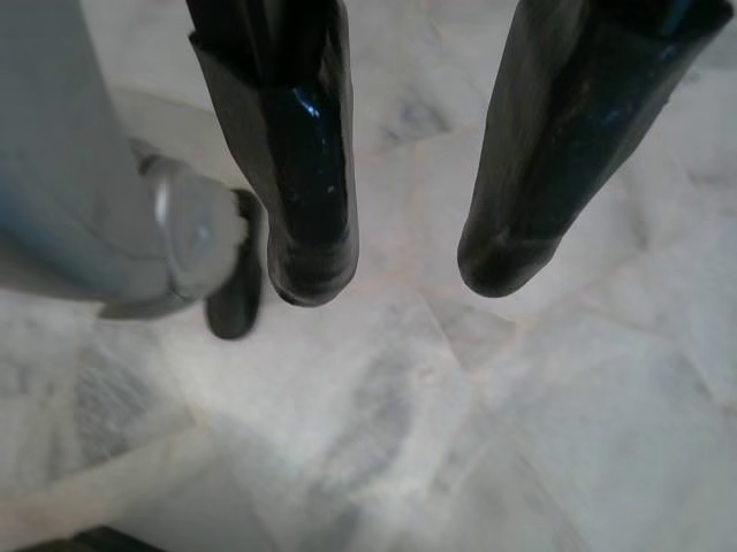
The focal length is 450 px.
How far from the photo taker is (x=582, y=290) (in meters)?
0.633

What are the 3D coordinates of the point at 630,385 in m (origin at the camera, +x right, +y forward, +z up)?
(0.361, 0.628, -0.146)

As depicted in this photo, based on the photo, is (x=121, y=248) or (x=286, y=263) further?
(x=121, y=248)

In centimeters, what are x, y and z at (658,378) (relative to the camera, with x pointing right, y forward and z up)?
(40.3, 63.2, -13.7)

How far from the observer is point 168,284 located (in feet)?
0.806

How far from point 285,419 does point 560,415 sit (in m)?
0.368

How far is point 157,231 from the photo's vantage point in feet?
0.746

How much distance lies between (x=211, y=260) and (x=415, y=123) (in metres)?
0.412

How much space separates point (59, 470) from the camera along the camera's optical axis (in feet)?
1.780

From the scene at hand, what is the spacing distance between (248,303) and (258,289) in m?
0.028

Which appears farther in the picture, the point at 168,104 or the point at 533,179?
the point at 168,104

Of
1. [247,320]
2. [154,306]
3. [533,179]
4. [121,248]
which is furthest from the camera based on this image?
[247,320]

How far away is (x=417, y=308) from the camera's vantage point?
1.989 ft

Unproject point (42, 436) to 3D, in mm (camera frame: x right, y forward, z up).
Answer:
(-399, 544, -188)

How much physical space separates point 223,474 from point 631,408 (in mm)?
552

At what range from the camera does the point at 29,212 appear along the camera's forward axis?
0.157 meters

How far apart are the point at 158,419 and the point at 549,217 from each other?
23.54 inches

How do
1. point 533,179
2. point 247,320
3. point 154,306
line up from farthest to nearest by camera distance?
point 247,320, point 154,306, point 533,179

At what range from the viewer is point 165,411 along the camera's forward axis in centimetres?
56.0

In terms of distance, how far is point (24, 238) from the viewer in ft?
0.527

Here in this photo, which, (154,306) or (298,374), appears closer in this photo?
(154,306)

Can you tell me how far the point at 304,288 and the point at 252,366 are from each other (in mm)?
518

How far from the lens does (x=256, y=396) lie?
57.4cm
